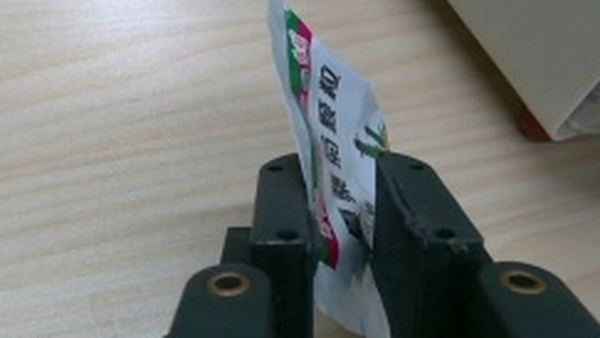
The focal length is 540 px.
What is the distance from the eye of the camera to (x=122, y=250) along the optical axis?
5.61 inches

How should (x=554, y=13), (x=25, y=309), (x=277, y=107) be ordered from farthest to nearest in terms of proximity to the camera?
(x=277, y=107) → (x=554, y=13) → (x=25, y=309)

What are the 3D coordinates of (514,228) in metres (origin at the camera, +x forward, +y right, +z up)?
(0.169, 0.068, -0.019)

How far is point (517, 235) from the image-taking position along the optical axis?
0.167m

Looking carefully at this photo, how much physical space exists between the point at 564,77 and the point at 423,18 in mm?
77

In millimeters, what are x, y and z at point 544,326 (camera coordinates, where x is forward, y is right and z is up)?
(63, 29, -19)

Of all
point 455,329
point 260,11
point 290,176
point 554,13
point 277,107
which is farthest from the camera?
point 260,11

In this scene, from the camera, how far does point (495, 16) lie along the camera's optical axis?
178mm

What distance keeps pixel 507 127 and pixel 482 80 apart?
0.023 meters

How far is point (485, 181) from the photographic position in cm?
17.7

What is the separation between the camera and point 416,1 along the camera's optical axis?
8.90 inches

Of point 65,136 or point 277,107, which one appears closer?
point 65,136

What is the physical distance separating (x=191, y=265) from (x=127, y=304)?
0.062 feet

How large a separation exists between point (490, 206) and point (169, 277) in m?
0.101

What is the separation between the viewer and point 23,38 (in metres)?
0.177

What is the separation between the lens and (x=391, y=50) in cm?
20.5

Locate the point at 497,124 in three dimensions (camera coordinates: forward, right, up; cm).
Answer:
(19.3, 7.1, 1.6)

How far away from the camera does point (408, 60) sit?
204 mm

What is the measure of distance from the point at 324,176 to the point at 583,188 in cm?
11.8

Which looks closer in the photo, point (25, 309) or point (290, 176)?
point (290, 176)

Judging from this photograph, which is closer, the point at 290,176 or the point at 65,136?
the point at 290,176

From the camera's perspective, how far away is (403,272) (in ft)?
0.283

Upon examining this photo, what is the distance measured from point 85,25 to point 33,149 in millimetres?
54
